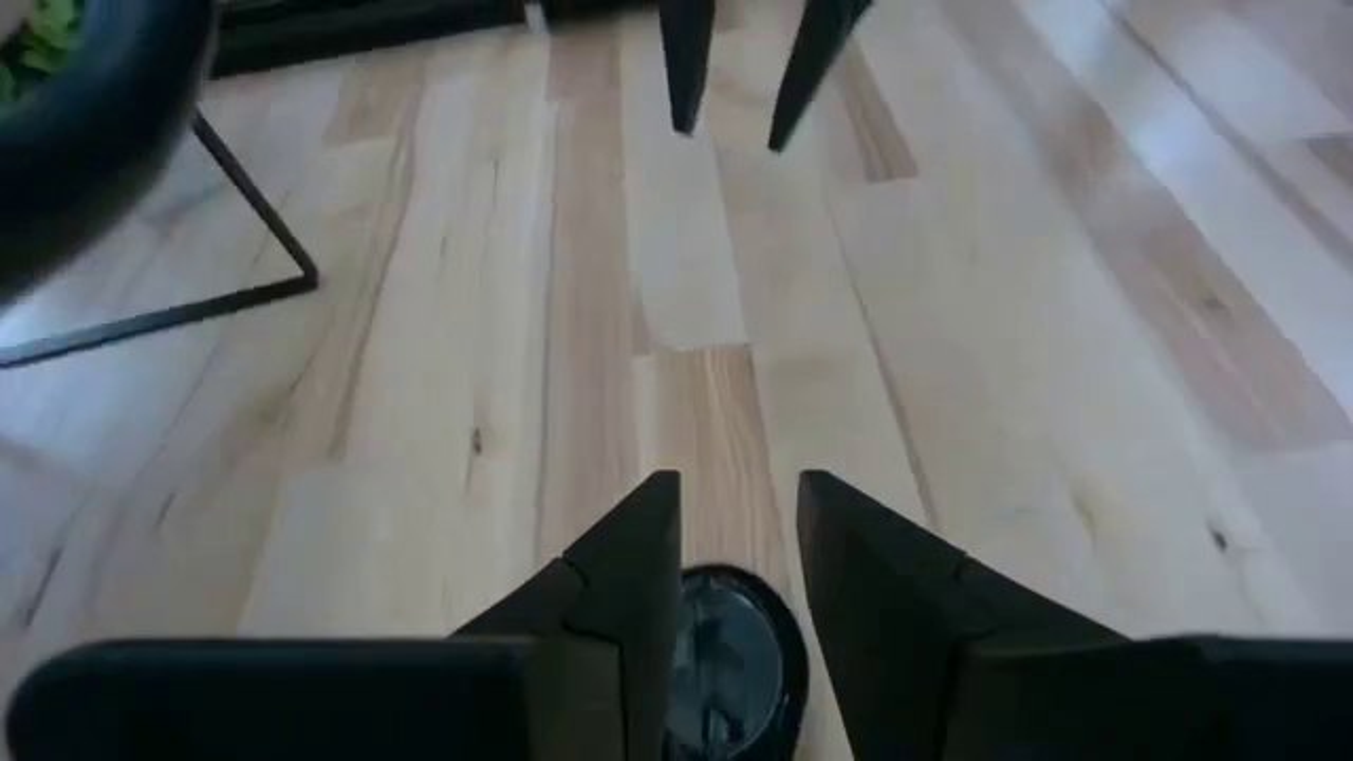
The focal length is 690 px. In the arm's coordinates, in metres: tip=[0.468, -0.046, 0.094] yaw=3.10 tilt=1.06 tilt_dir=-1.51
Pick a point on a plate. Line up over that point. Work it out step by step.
Plate: pixel (719, 637)
Spot straight below the gripper: (787, 682)
Offset right in the picture ~ -0.018 m
Offset up in the picture ~ 0.012 m
Picture right, in the arm's axes = (cos(yaw), sin(yaw)) = (cos(3.10), sin(3.10)) = (-0.999, 0.042)
Picture up, in the arm's axes = (-sin(yaw), cos(yaw)) = (-0.042, -0.999)
Move = offset right * picture right + offset up * picture up = -0.018 * (-0.999, 0.042) + 0.012 * (-0.042, -0.999) = (0.017, -0.013) m
New position = tip + move = (0.468, -0.046) + (0.017, -0.013) = (0.485, -0.059) m
Length of the move = sqrt(0.017**2 + (-0.013)**2) = 0.021 m
Already lined up (within 0.02 m)? 0.021 >= 0.02, so no
